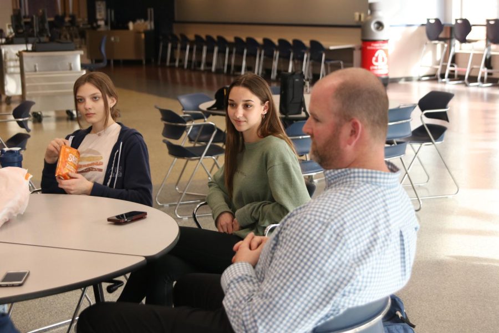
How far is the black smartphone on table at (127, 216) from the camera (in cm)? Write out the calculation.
Edges: (108, 221), (146, 212)
Physical size ≈ 14.7 cm
Apparent size = sqrt((146 - 108)^2 + (221 - 212)^2) = 39 px
Focal length ≈ 660 px
Depth = focal length * physical size / apparent size = 660 * 14.7 / 39 = 248.8 cm
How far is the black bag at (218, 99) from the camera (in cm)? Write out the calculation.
Edges: (227, 85), (215, 110)
Physical size ≈ 22.1 cm
Apparent size = sqrt((227 - 215)^2 + (110 - 85)^2) = 28 px
Depth = focal length * physical size / apparent size = 660 * 22.1 / 28 = 520.9 cm
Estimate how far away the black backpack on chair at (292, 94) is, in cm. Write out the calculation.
Edges: (292, 72), (293, 115)
Physical size ≈ 32.5 cm
Apparent size = sqrt((293 - 292)^2 + (115 - 72)^2) = 43 px
Depth = focal length * physical size / apparent size = 660 * 32.5 / 43 = 498.8 cm
